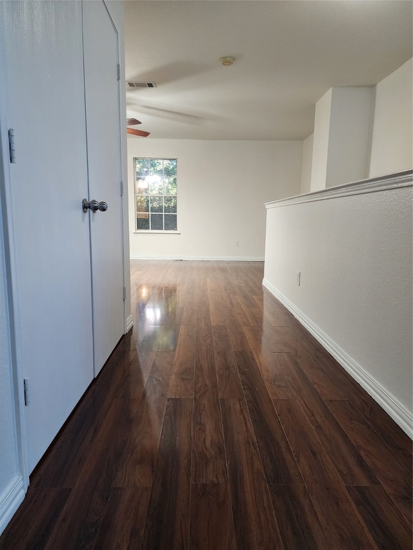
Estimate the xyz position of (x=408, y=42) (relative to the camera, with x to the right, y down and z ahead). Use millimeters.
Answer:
(1870, -2160, 2912)

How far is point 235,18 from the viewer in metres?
2.54

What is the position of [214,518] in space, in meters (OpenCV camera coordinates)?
(0.02, 0.68, 0.87)

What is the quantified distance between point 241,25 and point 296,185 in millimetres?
4273

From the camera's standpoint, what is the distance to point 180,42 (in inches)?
114

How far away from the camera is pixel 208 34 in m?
2.77

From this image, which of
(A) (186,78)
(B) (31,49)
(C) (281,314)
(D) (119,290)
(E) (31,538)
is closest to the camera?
(E) (31,538)

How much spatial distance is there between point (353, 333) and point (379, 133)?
10.5 feet

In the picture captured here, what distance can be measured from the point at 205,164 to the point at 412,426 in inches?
240

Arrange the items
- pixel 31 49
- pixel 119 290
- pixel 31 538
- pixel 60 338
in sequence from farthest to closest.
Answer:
pixel 119 290 → pixel 60 338 → pixel 31 49 → pixel 31 538

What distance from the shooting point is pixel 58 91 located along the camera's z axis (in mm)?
1169

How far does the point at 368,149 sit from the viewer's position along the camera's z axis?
158 inches

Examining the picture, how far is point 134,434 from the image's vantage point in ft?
3.99

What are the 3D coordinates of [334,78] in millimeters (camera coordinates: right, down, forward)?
(1485, -2282, 3641)

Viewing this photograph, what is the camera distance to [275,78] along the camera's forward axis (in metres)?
3.61

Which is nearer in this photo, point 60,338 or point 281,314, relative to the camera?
point 60,338

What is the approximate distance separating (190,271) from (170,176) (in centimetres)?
246

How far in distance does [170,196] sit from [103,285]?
17.1 feet

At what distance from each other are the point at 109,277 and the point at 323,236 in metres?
1.47

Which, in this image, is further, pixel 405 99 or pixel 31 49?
pixel 405 99

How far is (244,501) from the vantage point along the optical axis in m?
0.92

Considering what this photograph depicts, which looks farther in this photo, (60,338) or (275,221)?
(275,221)

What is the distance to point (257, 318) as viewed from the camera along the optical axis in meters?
2.75
